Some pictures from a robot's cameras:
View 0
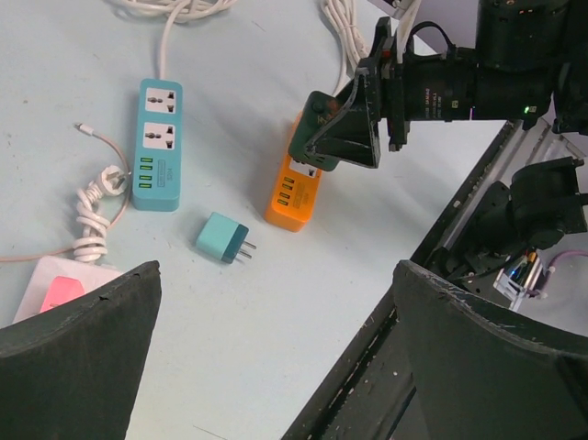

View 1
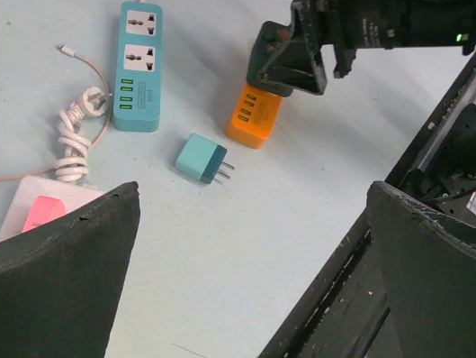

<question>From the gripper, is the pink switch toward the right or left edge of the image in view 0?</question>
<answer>left</answer>
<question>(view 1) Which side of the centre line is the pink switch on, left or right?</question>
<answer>left</answer>
